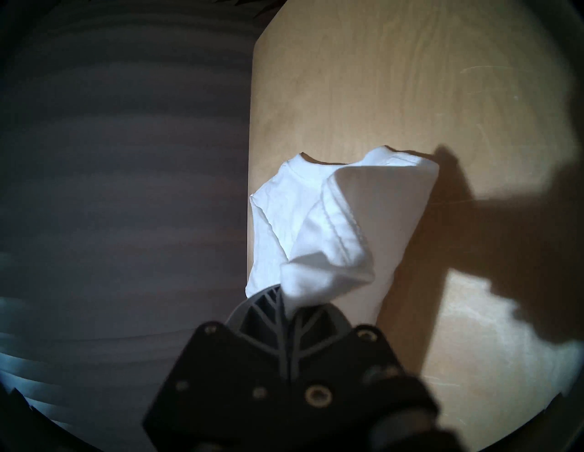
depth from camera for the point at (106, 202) 31in
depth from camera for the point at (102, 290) 33in
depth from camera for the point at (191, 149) 34in
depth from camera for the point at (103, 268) 33in
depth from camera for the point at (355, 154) 8in
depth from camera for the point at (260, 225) 16in
